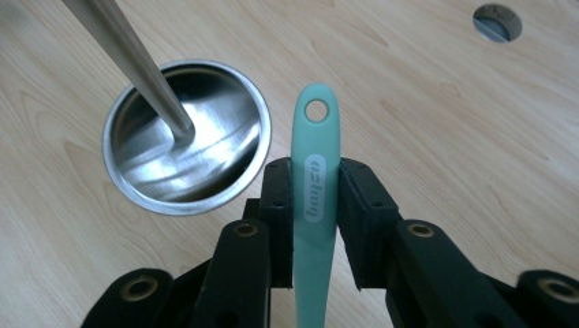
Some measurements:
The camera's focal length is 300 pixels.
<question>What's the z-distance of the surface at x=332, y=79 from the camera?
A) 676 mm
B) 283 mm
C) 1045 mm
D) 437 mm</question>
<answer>B</answer>
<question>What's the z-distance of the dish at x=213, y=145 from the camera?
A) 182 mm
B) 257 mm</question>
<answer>B</answer>
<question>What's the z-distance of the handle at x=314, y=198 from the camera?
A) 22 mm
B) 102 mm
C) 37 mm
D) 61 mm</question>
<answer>B</answer>
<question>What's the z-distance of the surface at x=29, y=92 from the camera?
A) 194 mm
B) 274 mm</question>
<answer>B</answer>
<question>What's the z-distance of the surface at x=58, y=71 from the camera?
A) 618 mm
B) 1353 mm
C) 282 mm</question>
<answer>C</answer>
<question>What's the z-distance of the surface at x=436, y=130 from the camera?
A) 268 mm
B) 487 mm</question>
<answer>A</answer>
